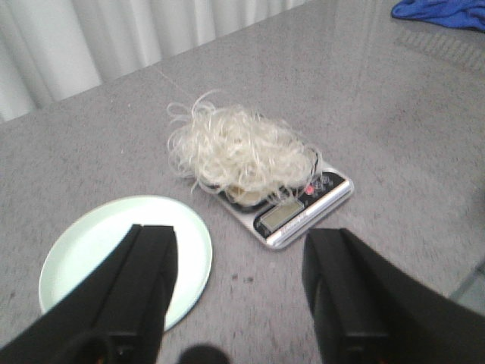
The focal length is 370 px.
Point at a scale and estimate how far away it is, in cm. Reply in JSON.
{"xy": [278, 224], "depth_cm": 43.3}
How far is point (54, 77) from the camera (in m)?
0.672
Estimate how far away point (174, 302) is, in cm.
38.6
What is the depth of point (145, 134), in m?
0.597
